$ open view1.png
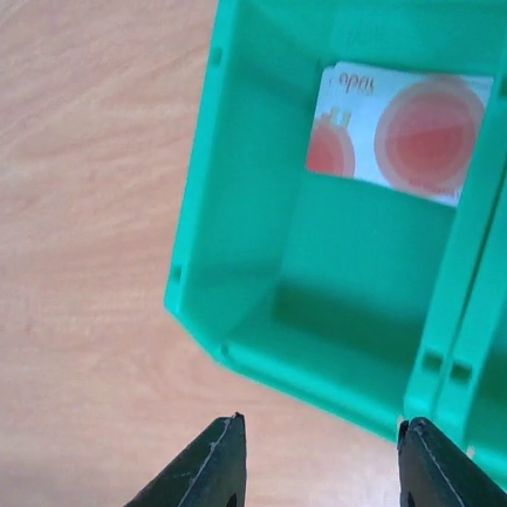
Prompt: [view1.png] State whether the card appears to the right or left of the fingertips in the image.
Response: right

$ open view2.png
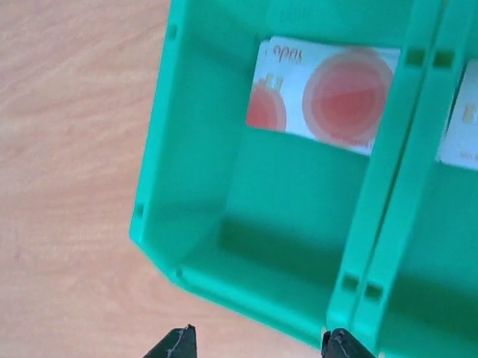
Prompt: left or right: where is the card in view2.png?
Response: right

